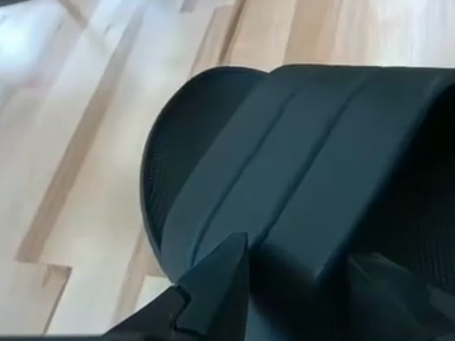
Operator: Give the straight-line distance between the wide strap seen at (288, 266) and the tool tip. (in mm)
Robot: roughly 10 mm
